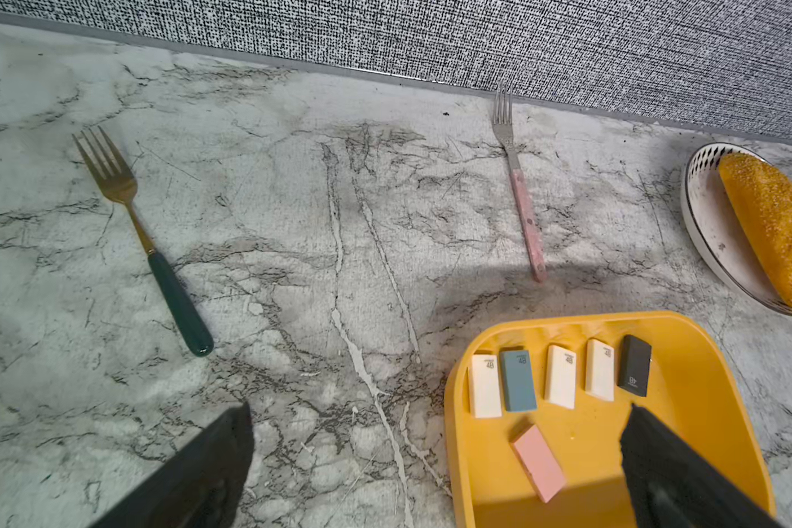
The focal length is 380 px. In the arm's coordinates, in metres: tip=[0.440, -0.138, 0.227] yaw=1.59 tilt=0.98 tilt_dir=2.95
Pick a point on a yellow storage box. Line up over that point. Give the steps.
Yellow storage box: pixel (456, 423)
Where the gripper would land: (345, 421)
Error right in the picture ~ 0.064 m
Error up in the picture ~ 0.000 m
Picture right, in the arm's axes = (cos(yaw), sin(yaw)) = (cos(1.59), sin(1.59)) = (-0.019, 1.000)
Picture up, in the arm's axes = (-sin(yaw), cos(yaw)) = (-1.000, -0.019)
Move = error right * picture right + error up * picture up = 0.064 * (-0.019, 1.000) + 0.000 * (-1.000, -0.019) = (-0.001, 0.064) m
Target = tip + move = (0.440, -0.138) + (-0.001, 0.064) = (0.439, -0.074) m
Length of the move = sqrt((-0.001)**2 + 0.064**2) = 0.064 m
Lined up already (within 0.02 m)? 0.064 >= 0.02, so no
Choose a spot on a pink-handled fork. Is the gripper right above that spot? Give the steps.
Pink-handled fork: pixel (523, 194)
Where the gripper would land: (345, 421)
Error right in the picture ~ 0.165 m
Error up in the picture ~ 0.198 m
Picture right, in the arm's axes = (cos(yaw), sin(yaw)) = (cos(1.59), sin(1.59)) = (-0.019, 1.000)
Picture up, in the arm's axes = (-sin(yaw), cos(yaw)) = (-1.000, -0.019)
Move = error right * picture right + error up * picture up = 0.165 * (-0.019, 1.000) + 0.198 * (-1.000, -0.019) = (-0.201, 0.161) m
Target = tip + move = (0.440, -0.138) + (-0.201, 0.161) = (0.239, 0.023) m
Length of the move = sqrt((-0.201)**2 + 0.161**2) = 0.258 m
Lined up (within 0.02 m)? 0.258 >= 0.02, so no
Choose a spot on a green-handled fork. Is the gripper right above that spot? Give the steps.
Green-handled fork: pixel (139, 229)
Where the gripper would land: (345, 421)
Error right in the picture ~ -0.169 m
Error up in the picture ~ 0.123 m
Picture right, in the arm's axes = (cos(yaw), sin(yaw)) = (cos(1.59), sin(1.59)) = (-0.019, 1.000)
Picture up, in the arm's axes = (-sin(yaw), cos(yaw)) = (-1.000, -0.019)
Move = error right * picture right + error up * picture up = -0.169 * (-0.019, 1.000) + 0.123 * (-1.000, -0.019) = (-0.120, -0.171) m
Target = tip + move = (0.440, -0.138) + (-0.120, -0.171) = (0.320, -0.309) m
Length of the move = sqrt((-0.120)**2 + (-0.171)**2) = 0.209 m
Lined up (within 0.02 m)? 0.209 >= 0.02, so no
